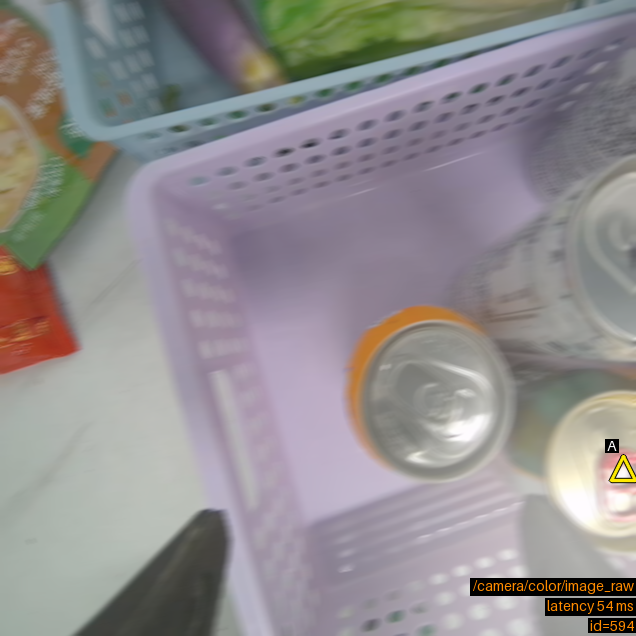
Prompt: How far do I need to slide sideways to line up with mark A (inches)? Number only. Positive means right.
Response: 3.8

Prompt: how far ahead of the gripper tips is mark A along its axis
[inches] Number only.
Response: 1.0

